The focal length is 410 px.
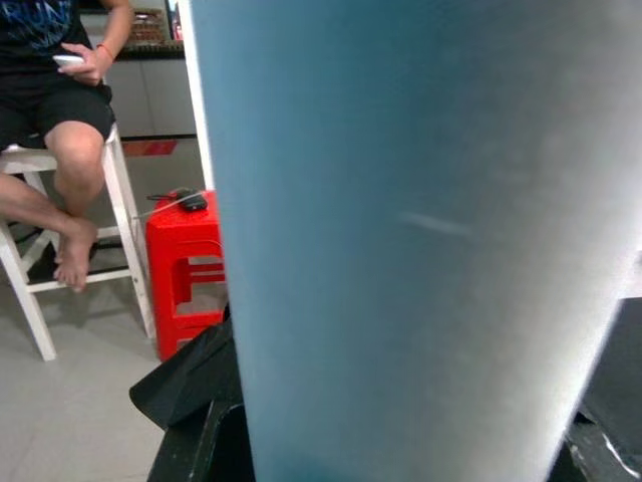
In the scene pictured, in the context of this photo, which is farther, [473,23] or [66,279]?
[66,279]

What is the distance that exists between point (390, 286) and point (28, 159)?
3.862ft

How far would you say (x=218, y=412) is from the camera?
0.211ft

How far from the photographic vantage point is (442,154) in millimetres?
40

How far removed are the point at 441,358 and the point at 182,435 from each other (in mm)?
42

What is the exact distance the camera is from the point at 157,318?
1081 millimetres

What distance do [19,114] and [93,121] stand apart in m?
0.185

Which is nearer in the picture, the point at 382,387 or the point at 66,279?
the point at 382,387

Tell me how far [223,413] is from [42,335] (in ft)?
4.514

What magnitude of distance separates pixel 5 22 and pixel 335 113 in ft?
4.145

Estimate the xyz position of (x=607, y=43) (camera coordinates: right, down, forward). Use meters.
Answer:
(0.027, -0.018, 0.038)

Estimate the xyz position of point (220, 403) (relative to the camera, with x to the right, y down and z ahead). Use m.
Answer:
(-0.016, 0.027, 0.066)

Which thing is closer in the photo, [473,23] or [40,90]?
[473,23]

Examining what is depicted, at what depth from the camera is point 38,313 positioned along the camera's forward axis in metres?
1.143

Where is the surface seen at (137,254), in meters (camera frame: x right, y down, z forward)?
(-0.523, 0.048, 1.151)

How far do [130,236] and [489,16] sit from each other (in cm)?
120.2

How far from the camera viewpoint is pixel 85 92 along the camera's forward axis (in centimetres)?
104.5

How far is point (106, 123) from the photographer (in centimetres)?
104.3

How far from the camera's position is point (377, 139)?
0.133 feet

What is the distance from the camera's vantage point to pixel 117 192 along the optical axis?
3.472ft

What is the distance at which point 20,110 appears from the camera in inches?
39.66
